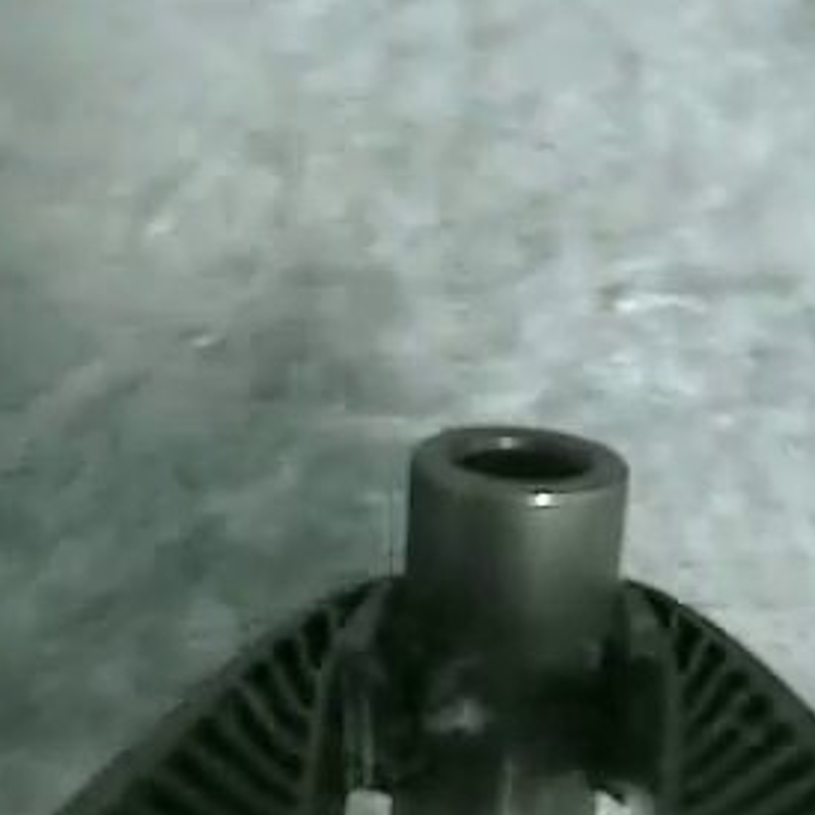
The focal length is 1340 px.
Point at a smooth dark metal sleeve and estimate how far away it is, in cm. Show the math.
Pixel: (507, 611)
Edges: (394, 641), (598, 666)
Apparent span = √((598 - 394)² + (666 - 641)²) = 206 px
Physical span ≈ 1.7 cm
Distance from the camera = focal length · physical span / apparent span = 1340 · 1.7 / 206 = 11.1 cm
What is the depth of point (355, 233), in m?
0.174
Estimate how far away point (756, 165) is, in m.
0.176
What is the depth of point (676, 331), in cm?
17.2
